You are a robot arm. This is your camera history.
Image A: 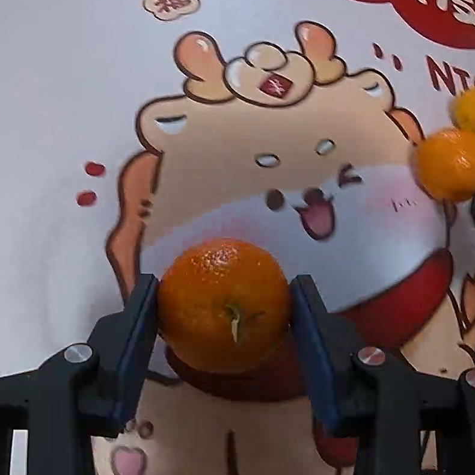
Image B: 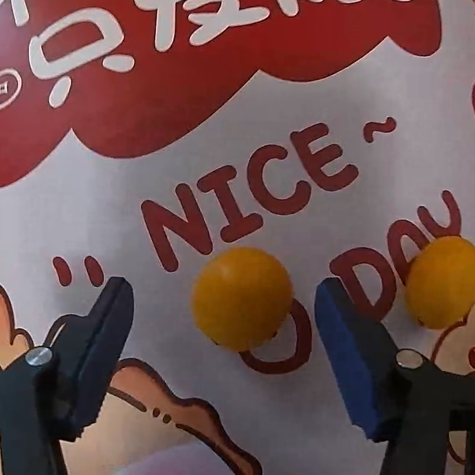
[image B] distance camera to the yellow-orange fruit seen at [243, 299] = 0.109 m
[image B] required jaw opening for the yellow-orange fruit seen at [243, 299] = 0.032 m
